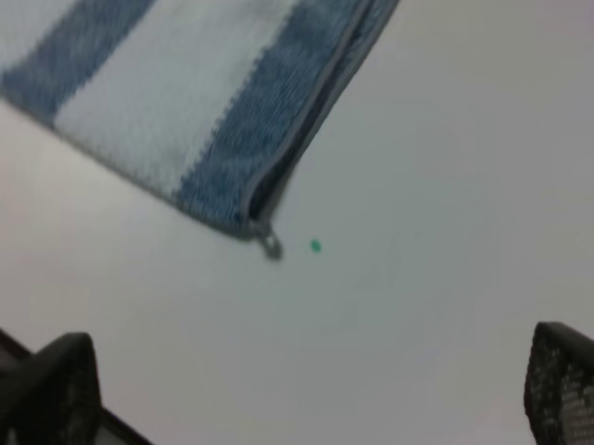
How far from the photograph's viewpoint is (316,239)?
363 millimetres

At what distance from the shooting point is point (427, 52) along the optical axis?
39.9 cm

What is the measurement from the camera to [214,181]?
0.355 m

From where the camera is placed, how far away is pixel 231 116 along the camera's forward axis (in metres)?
0.367

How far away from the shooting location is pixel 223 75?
377 millimetres

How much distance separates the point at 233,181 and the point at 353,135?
0.292 feet

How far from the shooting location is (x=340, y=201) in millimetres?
370

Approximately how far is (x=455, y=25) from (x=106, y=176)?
0.264 metres

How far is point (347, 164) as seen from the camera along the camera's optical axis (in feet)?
1.235

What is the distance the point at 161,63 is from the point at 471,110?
0.213 metres

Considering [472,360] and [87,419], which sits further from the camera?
[472,360]

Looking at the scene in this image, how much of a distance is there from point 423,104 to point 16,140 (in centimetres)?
27.3

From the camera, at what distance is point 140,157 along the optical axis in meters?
0.361

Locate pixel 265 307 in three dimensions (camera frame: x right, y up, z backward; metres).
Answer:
(-0.021, -0.052, -0.353)

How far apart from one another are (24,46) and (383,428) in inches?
13.47

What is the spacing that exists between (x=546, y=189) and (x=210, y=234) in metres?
0.223

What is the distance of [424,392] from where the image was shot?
0.343 metres

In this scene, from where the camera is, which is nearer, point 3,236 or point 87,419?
point 87,419

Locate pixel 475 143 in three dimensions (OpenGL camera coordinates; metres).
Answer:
(0.119, 0.054, -0.383)

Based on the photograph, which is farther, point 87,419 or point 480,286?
point 480,286

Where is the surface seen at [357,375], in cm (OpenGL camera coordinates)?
(3.6, -9.2, -34.4)
